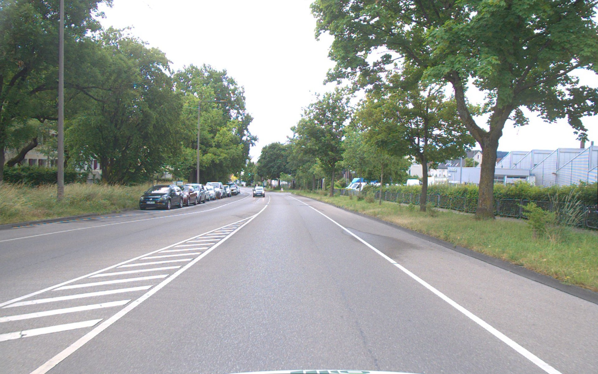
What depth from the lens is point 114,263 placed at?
1014 centimetres

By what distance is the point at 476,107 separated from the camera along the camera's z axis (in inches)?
973

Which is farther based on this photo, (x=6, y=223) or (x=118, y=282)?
(x=6, y=223)

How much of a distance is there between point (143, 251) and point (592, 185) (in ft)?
55.8

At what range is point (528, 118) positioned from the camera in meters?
20.2

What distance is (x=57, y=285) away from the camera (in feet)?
25.9

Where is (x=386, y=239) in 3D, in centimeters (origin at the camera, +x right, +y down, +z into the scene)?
(248, 158, 1513)

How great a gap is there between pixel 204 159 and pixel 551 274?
224 feet

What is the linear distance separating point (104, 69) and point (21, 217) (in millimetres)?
13946

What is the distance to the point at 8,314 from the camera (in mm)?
6110

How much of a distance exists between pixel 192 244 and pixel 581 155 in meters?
77.8

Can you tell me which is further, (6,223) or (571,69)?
(6,223)

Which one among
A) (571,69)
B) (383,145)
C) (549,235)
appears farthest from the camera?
(383,145)

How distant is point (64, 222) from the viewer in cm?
2089

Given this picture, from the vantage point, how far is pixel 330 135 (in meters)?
54.1

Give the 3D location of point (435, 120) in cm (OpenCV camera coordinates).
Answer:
(636, -292, 2439)

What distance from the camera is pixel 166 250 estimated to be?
1209 centimetres

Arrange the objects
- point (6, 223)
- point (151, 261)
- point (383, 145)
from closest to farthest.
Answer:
point (151, 261) < point (6, 223) < point (383, 145)

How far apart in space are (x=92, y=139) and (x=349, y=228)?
2660cm

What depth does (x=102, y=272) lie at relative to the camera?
9020 millimetres

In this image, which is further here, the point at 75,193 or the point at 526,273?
the point at 75,193

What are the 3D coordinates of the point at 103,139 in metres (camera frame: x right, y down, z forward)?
(-16.83, -3.59, 42.33)

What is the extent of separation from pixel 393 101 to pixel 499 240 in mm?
12386
